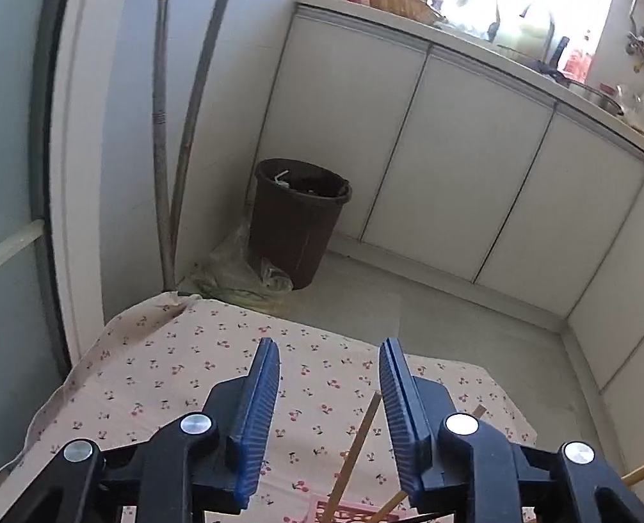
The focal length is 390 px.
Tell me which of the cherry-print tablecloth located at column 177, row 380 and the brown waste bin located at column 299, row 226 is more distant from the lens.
Of the cherry-print tablecloth located at column 177, row 380 and the brown waste bin located at column 299, row 226, the more distant from the viewpoint is the brown waste bin.

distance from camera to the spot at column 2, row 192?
In camera coordinates, the spot at column 2, row 192 has a depth of 24 cm.

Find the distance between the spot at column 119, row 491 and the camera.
In camera coordinates, the spot at column 119, row 491 has a depth of 6 cm.

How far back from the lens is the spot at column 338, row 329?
The distance between the lens and the spot at column 338, row 329 is 101 cm.

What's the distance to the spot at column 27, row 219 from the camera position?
In this image, the depth of the spot at column 27, row 219 is roughly 28 cm.

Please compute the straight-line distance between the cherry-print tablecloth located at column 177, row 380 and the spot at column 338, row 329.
Going straight from the cherry-print tablecloth located at column 177, row 380 to the spot at column 338, row 329 covers 62 cm.

